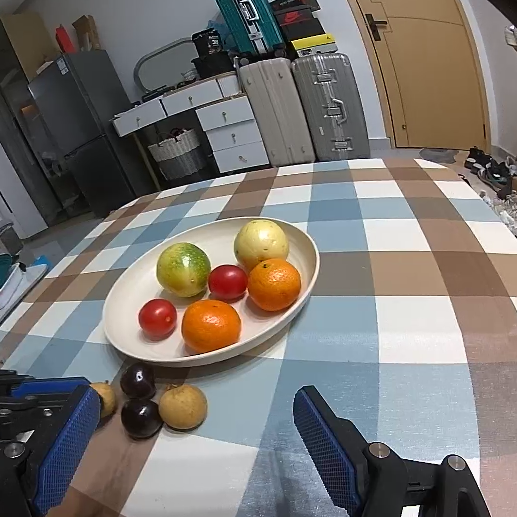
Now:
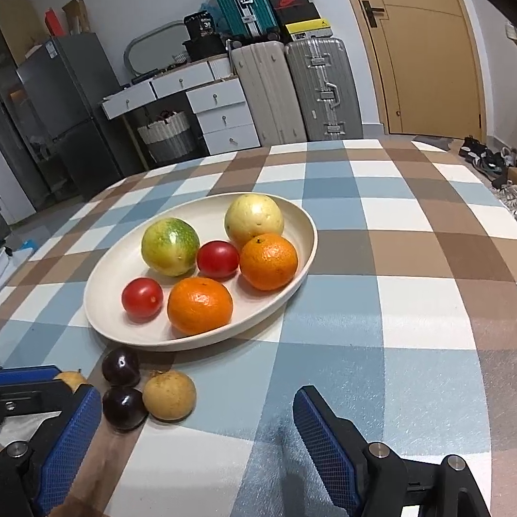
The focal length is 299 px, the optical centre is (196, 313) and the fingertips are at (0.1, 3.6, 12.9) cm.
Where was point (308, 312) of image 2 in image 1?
[310, 331]
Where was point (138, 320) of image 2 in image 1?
[153, 338]
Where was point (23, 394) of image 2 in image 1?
[57, 403]
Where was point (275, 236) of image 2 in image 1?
[280, 261]
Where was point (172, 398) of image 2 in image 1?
[186, 409]
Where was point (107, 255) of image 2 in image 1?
[123, 275]
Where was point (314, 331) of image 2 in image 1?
[316, 348]
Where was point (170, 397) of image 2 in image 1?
[184, 409]
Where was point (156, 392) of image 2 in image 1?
[171, 404]
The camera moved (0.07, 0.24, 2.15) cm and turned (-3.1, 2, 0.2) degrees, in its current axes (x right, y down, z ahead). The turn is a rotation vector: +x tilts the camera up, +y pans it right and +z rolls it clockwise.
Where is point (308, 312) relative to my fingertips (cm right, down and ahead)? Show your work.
Same point in image 1: (310, 331)
Lens distortion: too large to triangulate
Depth ≈ 22.2 cm
Right of the camera ≈ 8.7 cm
Down from the camera ≈ 0.0 cm
Offset = (right, down, depth) - fingertips = (8.7, 0.0, 22.2) - (0.1, 3.6, 12.9) = (8.6, -3.6, 9.3) cm
Would the fingertips close on that exact spot? no
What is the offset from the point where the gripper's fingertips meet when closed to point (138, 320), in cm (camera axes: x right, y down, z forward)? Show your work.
Same point in image 1: (153, 338)
Lens distortion: small
With the camera's turn undone = (153, 338) rotated by (3.1, -2, -0.2) degrees = (142, 322)
Parallax in x = 142 - 138 = 4 px, too small to triangulate
Depth ≈ 27.2 cm
Right of the camera = (x - centre x) · depth / focal length = (138 - 196) · 27.2 / 299 = -5.3 cm
Down from the camera = (y - centre y) · depth / focal length = (320 - 313) · 27.2 / 299 = 0.6 cm
Offset = (right, down, depth) - fingertips = (-5.3, 0.6, 27.2) - (0.1, 3.6, 12.9) = (-5.4, -3.0, 14.3) cm
Would the fingertips close on that exact spot? no
